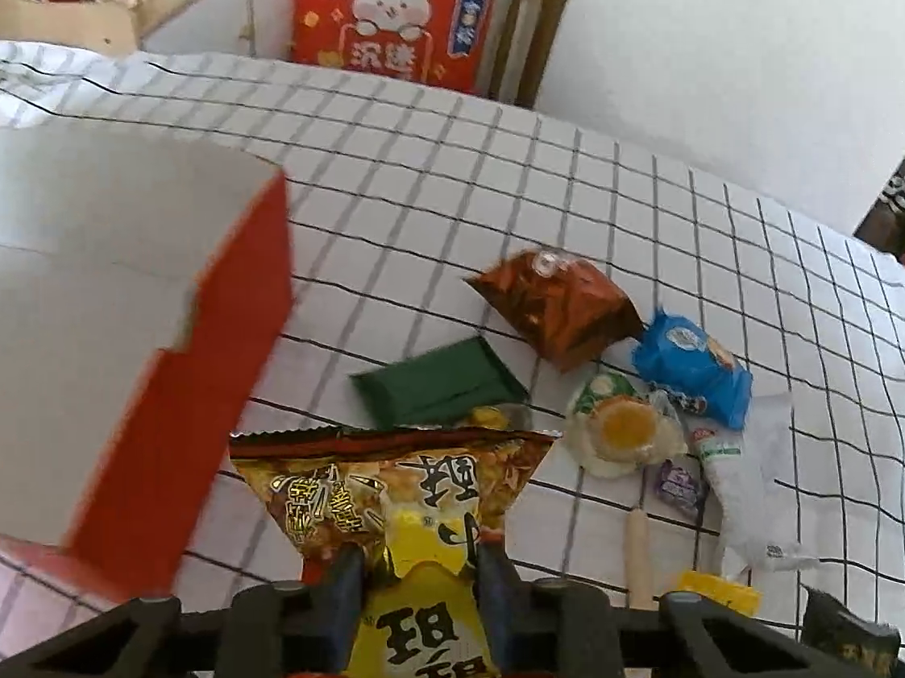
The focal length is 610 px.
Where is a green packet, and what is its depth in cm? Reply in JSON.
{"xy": [442, 388], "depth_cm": 33.5}
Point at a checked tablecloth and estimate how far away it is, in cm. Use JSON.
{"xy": [587, 215], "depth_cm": 44.7}
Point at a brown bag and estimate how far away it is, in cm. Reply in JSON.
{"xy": [555, 307], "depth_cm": 33.4}
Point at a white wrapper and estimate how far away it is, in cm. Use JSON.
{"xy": [749, 489], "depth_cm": 28.8}
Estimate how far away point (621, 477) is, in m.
0.328
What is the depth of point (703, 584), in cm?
27.2
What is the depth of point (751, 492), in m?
0.287
